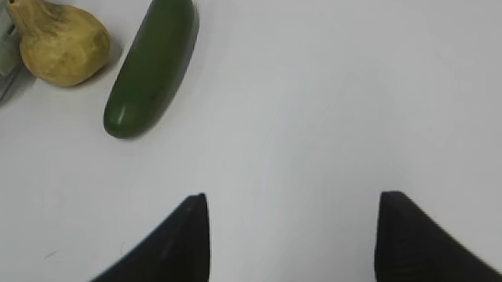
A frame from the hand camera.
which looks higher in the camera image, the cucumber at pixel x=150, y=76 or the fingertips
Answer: The cucumber at pixel x=150, y=76.
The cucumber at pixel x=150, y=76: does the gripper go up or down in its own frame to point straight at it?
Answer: Down.
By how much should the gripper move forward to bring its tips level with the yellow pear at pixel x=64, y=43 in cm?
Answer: 29.7 centimeters.
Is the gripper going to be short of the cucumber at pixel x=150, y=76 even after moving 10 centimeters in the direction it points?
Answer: Yep.
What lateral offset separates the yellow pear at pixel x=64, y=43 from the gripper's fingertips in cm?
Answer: Left 19.2 centimeters.
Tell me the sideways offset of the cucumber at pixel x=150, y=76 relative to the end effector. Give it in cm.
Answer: Left 11.9 centimeters.
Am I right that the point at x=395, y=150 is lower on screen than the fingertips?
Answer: Nope.
